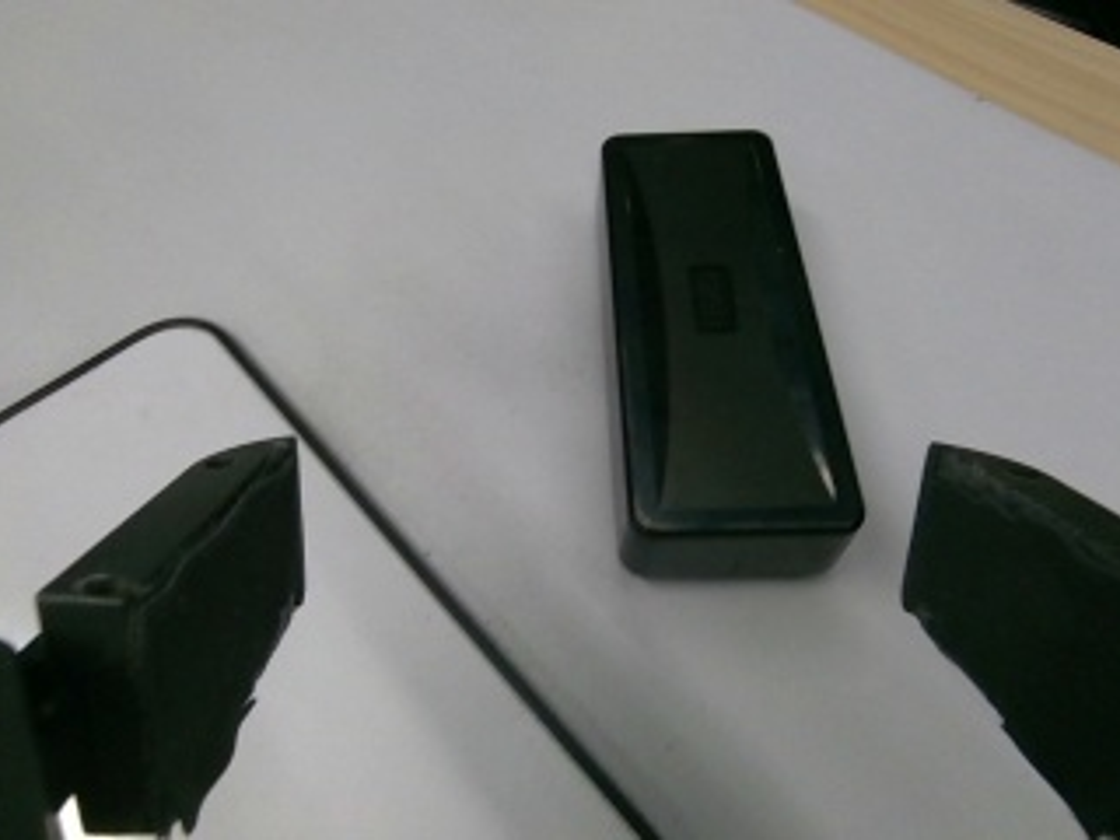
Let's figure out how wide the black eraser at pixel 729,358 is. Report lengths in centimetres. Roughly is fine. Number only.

5

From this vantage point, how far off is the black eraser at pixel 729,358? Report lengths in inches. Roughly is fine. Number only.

7

